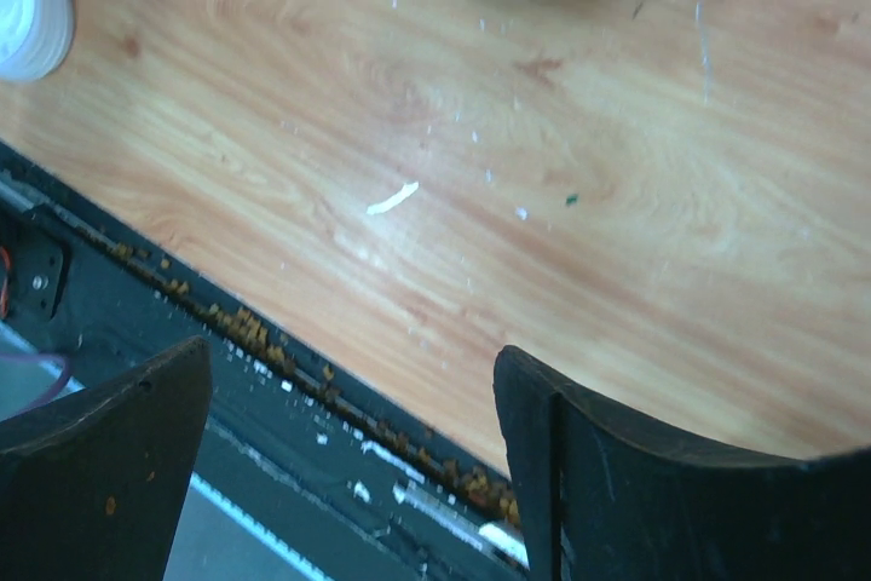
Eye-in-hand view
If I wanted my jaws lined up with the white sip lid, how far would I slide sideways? Left 9.1 inches.
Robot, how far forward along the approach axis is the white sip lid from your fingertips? 9.8 inches.
